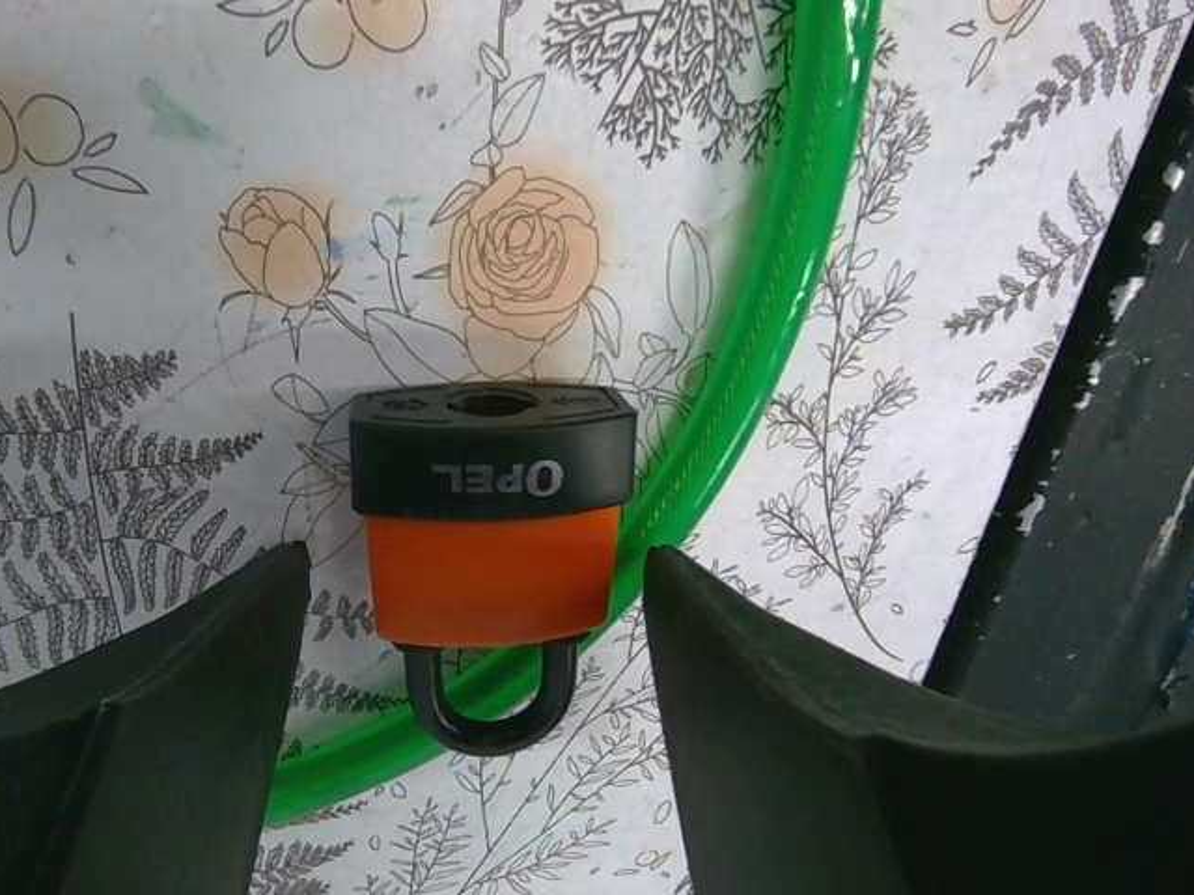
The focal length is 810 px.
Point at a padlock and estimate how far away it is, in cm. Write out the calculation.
Position in the image: (491, 465)
Endpoints: (370, 568), (614, 568)
Size in pixels = 614 - 370 = 244 px
Real size: about 4.1 cm
Depth = focal length * real size / size in pixels = 810 * 4.1 / 244 = 13.6 cm
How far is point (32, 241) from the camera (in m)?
0.120
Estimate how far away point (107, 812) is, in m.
0.071
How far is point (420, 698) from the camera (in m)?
0.148
